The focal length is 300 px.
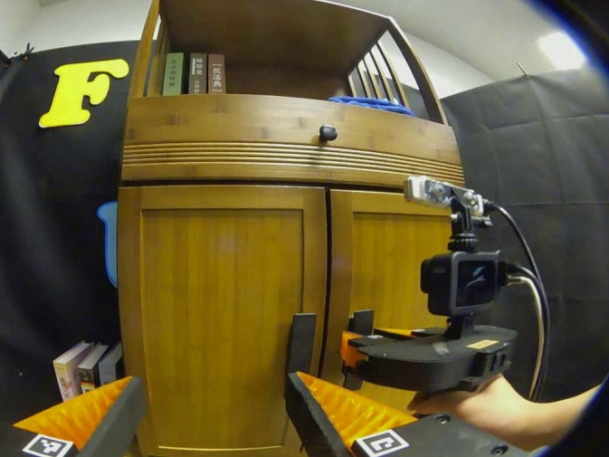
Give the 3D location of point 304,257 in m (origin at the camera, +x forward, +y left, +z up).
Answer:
(0.394, -0.001, -0.044)

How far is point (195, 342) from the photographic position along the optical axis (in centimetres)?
34.4

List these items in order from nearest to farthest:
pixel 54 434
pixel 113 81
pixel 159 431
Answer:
pixel 54 434
pixel 159 431
pixel 113 81

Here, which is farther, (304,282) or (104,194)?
(104,194)

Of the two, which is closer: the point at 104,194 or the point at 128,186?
the point at 128,186

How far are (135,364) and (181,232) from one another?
8.89 inches

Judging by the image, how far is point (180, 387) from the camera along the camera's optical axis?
0.33 metres

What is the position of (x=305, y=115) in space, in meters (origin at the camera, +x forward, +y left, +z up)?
(0.413, -0.012, 0.193)

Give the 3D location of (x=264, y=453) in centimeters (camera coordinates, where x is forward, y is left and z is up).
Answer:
(37.1, 2.6, -45.4)

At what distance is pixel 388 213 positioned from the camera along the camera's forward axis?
1.432 ft

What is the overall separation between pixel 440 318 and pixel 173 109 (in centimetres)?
57.9

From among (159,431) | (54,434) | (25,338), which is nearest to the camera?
(54,434)

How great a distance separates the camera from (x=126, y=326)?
0.31 metres

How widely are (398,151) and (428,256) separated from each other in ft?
0.64

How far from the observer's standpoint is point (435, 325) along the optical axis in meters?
0.46

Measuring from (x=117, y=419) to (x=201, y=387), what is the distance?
32.3 cm

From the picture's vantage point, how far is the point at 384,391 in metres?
0.43

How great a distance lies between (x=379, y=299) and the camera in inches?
16.70

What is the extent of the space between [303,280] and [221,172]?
0.20 meters

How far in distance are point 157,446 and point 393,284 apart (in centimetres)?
50.2

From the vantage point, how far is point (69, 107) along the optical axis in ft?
2.05

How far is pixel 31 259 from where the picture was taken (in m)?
0.56

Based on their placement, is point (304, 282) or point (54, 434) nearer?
point (54, 434)
